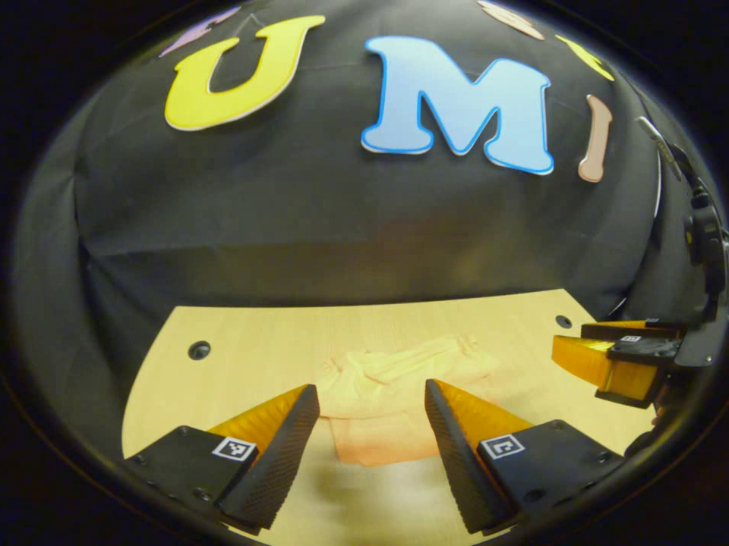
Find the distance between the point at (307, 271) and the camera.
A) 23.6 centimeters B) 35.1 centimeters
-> B
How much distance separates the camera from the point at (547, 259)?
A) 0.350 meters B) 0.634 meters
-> A
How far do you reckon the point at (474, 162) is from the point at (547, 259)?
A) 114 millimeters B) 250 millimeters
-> B
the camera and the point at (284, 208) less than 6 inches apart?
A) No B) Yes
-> A
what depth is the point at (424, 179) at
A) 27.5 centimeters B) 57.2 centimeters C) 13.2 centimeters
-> A
